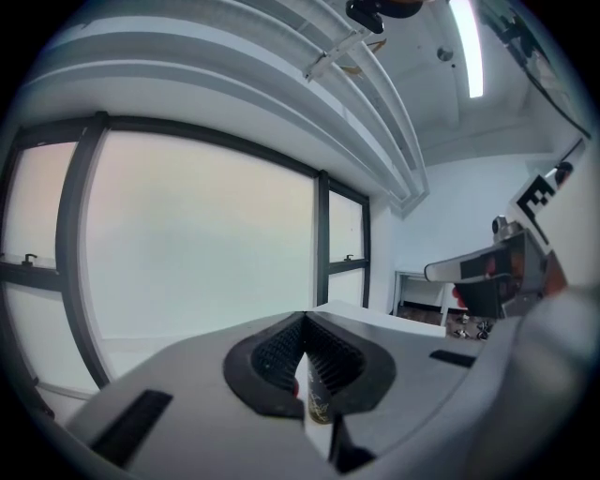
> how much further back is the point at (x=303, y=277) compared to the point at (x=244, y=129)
~435 millimeters.
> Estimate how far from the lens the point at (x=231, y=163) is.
~790 millimeters.
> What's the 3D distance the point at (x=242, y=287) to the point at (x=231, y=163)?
~794 millimeters.
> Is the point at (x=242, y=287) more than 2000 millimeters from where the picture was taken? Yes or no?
No.
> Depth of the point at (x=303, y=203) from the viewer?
~1162 millimeters.
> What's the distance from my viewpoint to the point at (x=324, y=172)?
~1215 millimeters.
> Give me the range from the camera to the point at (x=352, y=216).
~1600 millimeters.
